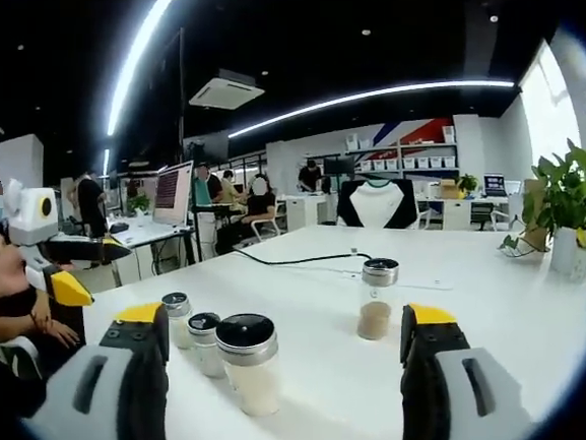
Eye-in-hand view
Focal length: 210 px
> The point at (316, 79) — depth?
Approx. 3.03 metres
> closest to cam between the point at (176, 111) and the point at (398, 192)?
The point at (176, 111)
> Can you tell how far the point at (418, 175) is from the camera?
Approx. 4.12 metres
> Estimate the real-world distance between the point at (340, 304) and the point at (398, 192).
Approx. 0.90 metres
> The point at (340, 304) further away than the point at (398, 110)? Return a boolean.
False
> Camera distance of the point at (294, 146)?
Approx. 5.82 metres
